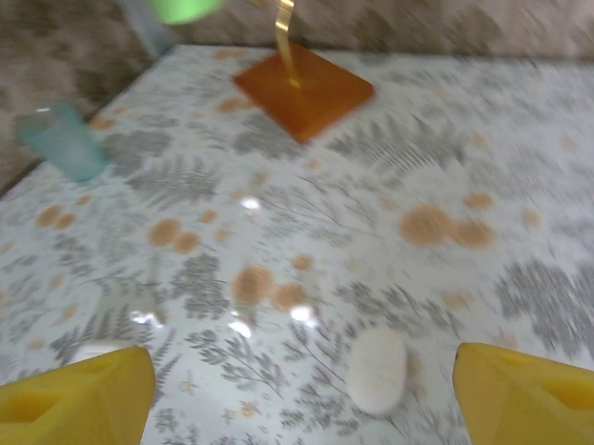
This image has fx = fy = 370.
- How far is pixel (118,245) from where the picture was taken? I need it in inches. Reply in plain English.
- 17.7 inches or so.
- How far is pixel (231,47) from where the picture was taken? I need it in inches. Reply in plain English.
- 27.6 inches or so.
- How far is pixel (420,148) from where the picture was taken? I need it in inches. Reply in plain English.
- 16.1 inches or so.
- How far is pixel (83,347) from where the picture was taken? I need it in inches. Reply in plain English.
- 13.9 inches or so.
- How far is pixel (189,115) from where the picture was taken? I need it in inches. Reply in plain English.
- 23.2 inches or so.
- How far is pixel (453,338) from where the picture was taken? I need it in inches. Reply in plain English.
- 11.0 inches or so.
